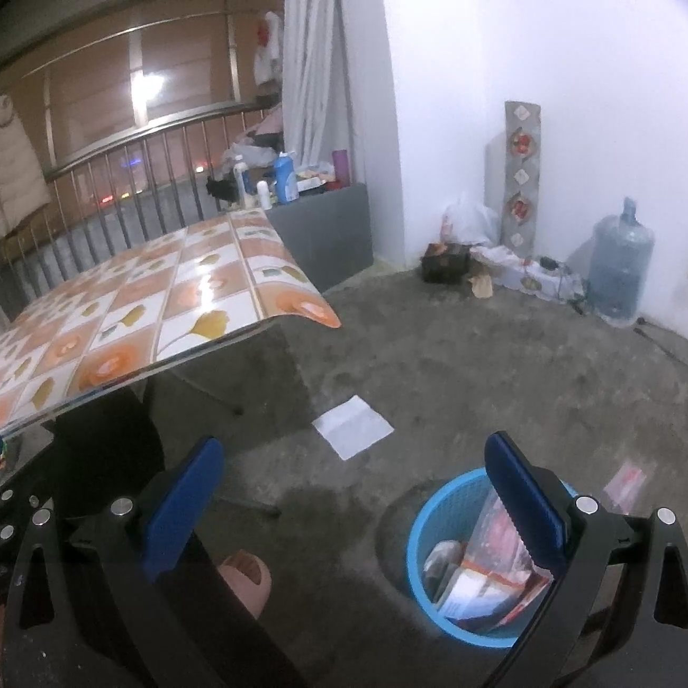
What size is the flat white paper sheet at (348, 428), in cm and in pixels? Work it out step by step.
Real size ≈ 14.3 cm
Edges: (327, 442), (376, 411)
Size in pixels = √((376 - 327)² + (442 - 411)²) = 58 px
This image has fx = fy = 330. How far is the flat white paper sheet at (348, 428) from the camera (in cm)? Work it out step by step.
Distance from the camera = focal length · real size / size in pixels = 330 · 14.3 / 58 = 81.4 cm
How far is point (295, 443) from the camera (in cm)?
73.8
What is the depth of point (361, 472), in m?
0.658
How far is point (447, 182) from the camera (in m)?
1.341
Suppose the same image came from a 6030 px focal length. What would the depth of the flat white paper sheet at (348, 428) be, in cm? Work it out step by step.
Distance from the camera = focal length · real size / size in pixels = 6030 · 14.3 / 58 = 1486.7 cm
